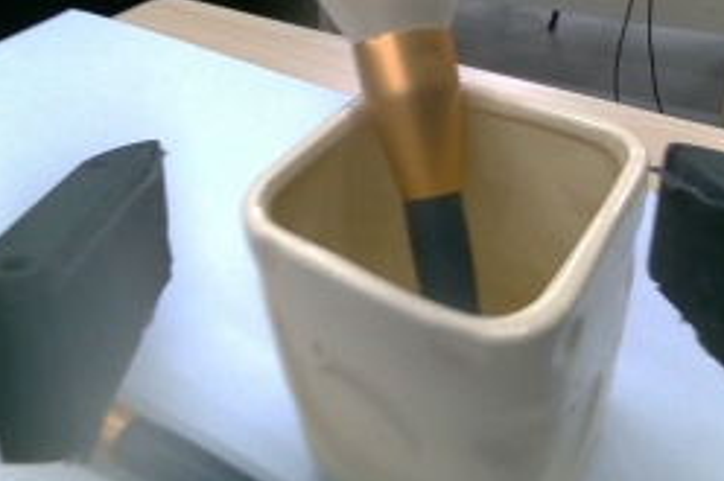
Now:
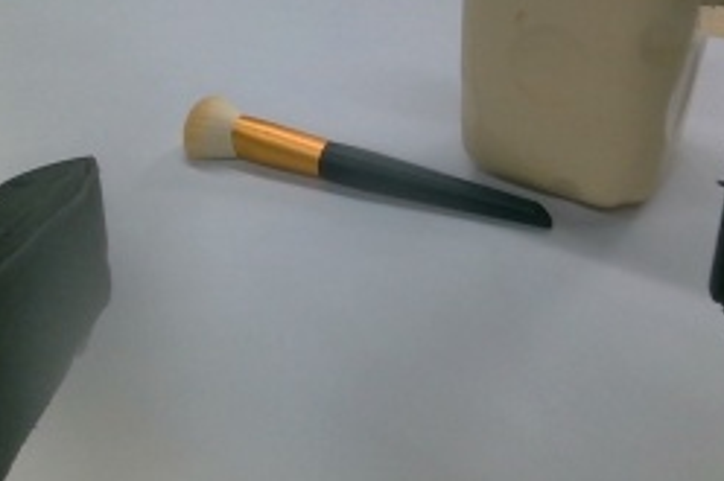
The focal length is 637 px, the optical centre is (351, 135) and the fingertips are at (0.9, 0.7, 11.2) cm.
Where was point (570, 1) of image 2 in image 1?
[373, 359]
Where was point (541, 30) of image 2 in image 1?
[347, 376]
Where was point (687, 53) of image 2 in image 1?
[562, 424]
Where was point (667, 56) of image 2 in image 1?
[521, 450]
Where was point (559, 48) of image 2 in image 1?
[372, 404]
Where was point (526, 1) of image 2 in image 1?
[321, 335]
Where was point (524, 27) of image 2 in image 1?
[324, 361]
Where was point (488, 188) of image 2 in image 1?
out of view
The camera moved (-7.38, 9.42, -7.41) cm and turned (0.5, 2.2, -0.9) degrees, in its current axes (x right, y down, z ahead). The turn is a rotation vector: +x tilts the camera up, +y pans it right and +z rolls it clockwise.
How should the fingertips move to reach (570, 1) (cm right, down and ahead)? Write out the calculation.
In image 1: (373, 359)
Lens distortion: small
Without the rotation = (373, 359) rotated by (-0.5, -2.2, 0.9) degrees = (345, 365)
Parallax in y = 365 − 1 = 364 px
Pixels from centre = 365 − 135 = 230 px
Depth = (focal length × move down − pixels from centre × move ahead) ÷ parallax = (637 × 9.42 − 230 × (-7.41)) ÷ 364 = (6000.54 − (-1704.3)) ÷ 364 = 7704.84 ÷ 364 = 21.2 cm
Right of the camera = (x − centre x) × depth ÷ focal length = (570 − 351) × 21.2 ÷ 637 = 7.3 cm
Down from the camera = (y − centre y) × depth ÷ focal length = (1 − 135) × 21.2 ÷ 637 = -4.5 cm
From the fingertips = (right, down, depth) − fingertips = (7.3, -4.5, 21.2) − (0.9, 0.7, 11.2) = (6.4, -5.2, 10.0) cm
Between the fingers? no
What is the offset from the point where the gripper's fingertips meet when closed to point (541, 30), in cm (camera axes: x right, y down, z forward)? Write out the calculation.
In image 1: (347, 376)
Lens distortion: small
Without the rotation = (347, 376) rotated by (-0.5, -2.2, 0.9) degrees = (319, 382)
Parallax in y = 382 − 30 = 352 px
Pixels from centre = 382 − 135 = 247 px
Depth = (focal length × move down − pixels from centre × move ahead) ÷ parallax = (637 × 9.42 − 247 × (-7.41)) ÷ 352 = (6000.54 − (-1830.27)) ÷ 352 = 7830.81 ÷ 352 = 22.2 cm
Right of the camera = (x − centre x) × depth ÷ focal length = (541 − 351) × 22.2 ÷ 637 = 6.6 cm
Down from the camera = (y − centre y) × depth ÷ focal length = (30 − 135) × 22.2 ÷ 637 = -3.7 cm
From the fingertips = (right, down, depth) − fingertips = (6.6, -3.7, 22.2) − (0.9, 0.7, 11.2) = (5.7, -4.4, 11.0) cm
Between the fingers? no
